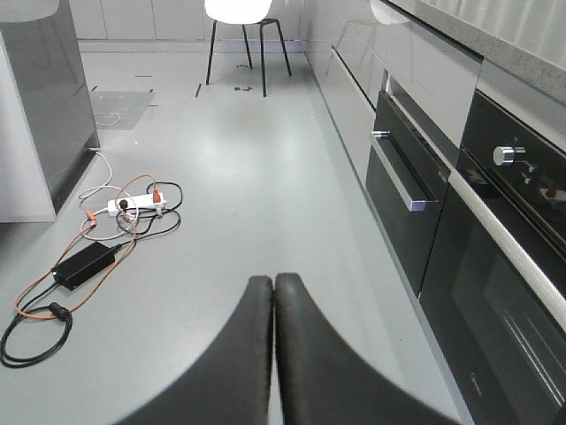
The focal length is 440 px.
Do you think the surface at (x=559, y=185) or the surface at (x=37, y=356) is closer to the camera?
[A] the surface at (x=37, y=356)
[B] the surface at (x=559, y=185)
[B]

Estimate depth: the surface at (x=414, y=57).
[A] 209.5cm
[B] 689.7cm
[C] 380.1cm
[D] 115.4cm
[D]

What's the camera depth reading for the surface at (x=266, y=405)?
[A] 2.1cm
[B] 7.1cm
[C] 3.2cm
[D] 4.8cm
[B]

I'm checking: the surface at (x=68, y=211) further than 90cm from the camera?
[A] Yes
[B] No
[A]

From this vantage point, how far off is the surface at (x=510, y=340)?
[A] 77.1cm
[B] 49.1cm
[A]

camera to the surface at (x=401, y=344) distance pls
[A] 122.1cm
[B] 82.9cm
[A]

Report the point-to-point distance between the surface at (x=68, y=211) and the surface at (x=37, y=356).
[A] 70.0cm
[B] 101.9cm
[A]

